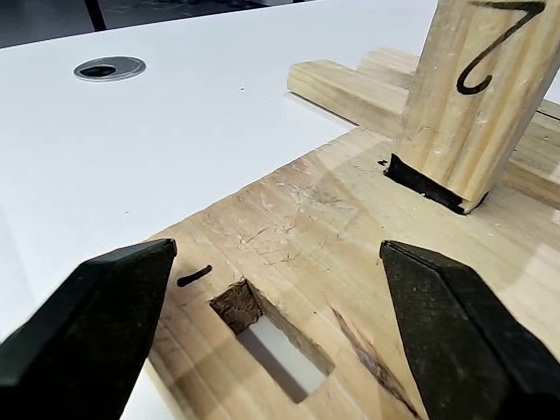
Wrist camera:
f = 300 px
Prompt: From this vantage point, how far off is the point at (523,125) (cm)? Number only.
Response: 10.5

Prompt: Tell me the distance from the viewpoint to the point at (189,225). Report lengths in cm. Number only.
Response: 11.7

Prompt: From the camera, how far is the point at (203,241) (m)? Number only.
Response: 0.112

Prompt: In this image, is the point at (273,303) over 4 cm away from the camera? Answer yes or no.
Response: yes

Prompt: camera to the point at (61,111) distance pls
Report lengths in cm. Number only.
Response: 20.0

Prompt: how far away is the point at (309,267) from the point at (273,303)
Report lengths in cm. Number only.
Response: 1.8

